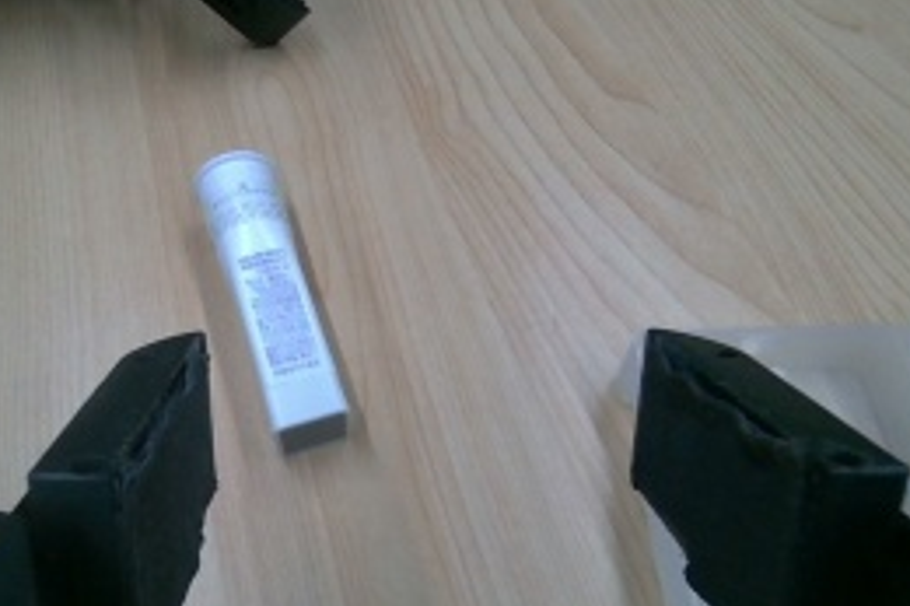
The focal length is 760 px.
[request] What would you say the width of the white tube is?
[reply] 2.0 cm
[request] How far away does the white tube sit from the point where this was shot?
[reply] 20.3 cm
